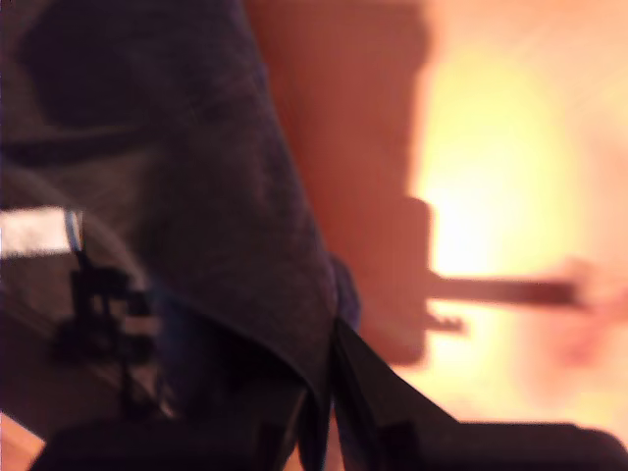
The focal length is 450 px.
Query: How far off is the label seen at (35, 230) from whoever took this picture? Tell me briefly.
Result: Depth: 17.5 cm.
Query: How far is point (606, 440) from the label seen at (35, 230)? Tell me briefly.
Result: About 19.1 cm, straight-line.
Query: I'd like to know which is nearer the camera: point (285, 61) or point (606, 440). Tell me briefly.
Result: point (606, 440)
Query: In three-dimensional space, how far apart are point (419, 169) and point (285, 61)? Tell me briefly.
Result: roughly 6.2 cm
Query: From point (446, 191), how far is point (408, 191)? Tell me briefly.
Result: 1.4 cm or so.
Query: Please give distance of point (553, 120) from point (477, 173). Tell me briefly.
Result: My estimate is 3.0 cm.
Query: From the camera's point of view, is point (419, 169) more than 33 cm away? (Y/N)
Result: N
